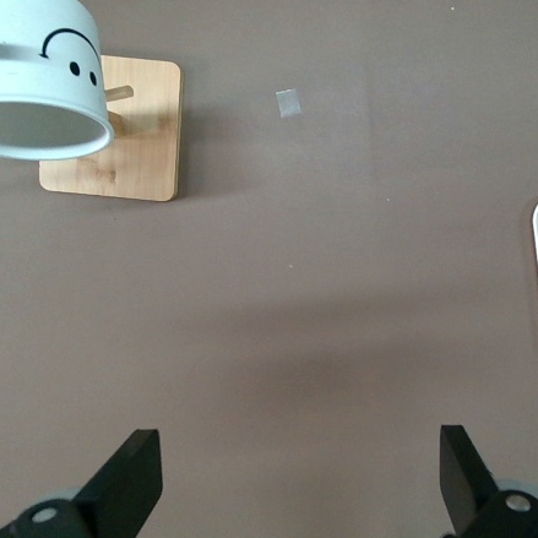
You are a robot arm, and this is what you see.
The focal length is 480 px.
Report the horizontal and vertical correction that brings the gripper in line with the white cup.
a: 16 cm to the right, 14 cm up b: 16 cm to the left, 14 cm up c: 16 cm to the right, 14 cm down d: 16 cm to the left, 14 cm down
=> b
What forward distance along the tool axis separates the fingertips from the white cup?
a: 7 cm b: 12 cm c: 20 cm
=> b
